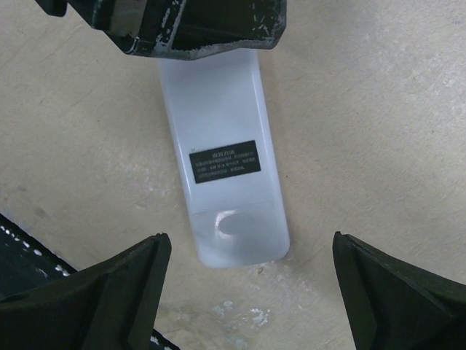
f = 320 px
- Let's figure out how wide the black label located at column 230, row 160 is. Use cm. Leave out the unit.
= 1.6
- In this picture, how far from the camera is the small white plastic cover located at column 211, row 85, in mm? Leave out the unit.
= 166
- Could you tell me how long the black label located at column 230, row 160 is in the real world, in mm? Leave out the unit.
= 37
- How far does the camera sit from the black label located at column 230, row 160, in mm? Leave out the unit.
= 171
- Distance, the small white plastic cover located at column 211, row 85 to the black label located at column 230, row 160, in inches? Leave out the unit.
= 1.6
